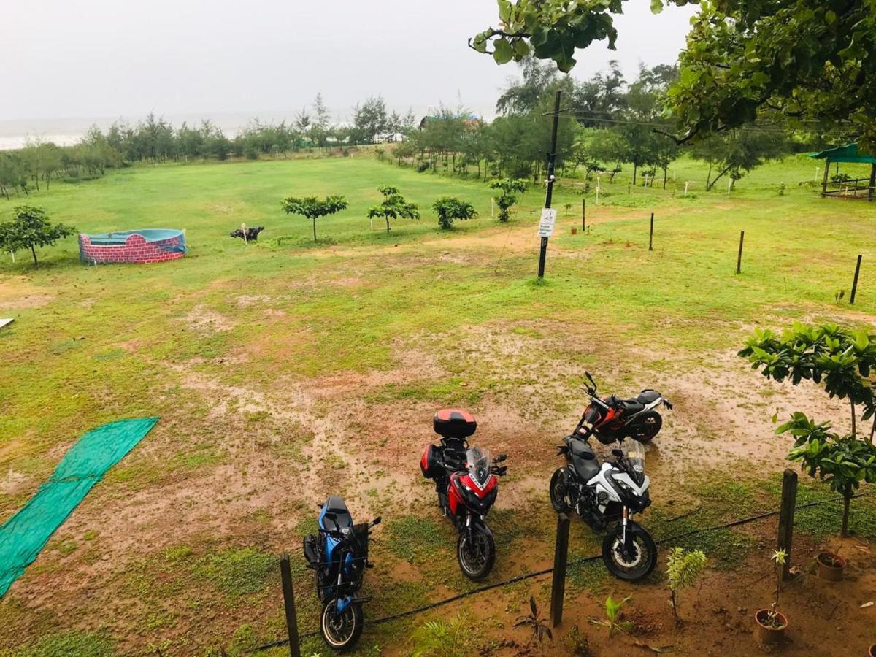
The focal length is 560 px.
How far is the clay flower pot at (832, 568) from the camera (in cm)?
437.1
